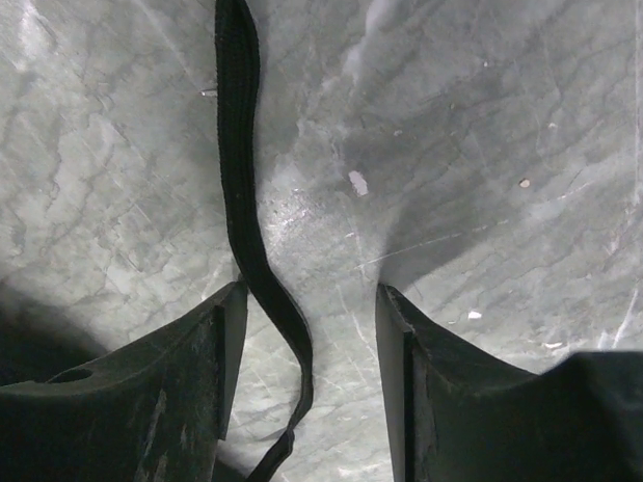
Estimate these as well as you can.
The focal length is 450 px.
The distance separating the surface at (516, 92) and the surface at (479, 292) is roughly 7 cm.
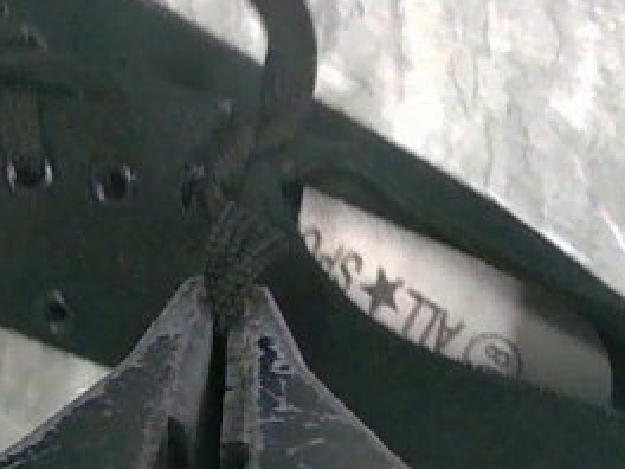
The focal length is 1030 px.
The distance separating the surface at (325, 43) and the surface at (105, 444) is roughly 18 cm.
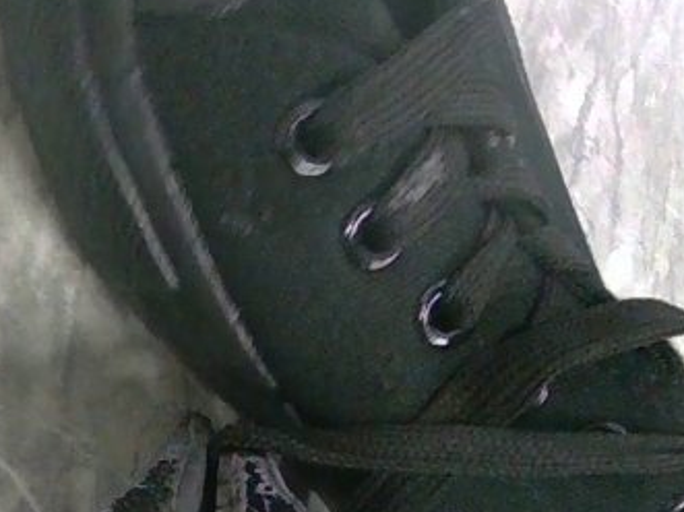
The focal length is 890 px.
The distance separating the surface at (476, 469) and the surface at (261, 58) is roughly 7 cm.
